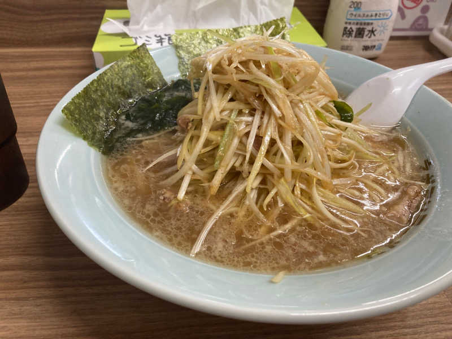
length the packaged item seen at (126, 43) please
Somewhere around 191 millimetres.
Give me the range from the camera to the packaged item seen at (126, 43).
Maybe 445 millimetres.
Say how far the packaged item seen at (126, 43) is from the pork slice seen at (405, 205).
Straight line: 264 millimetres.
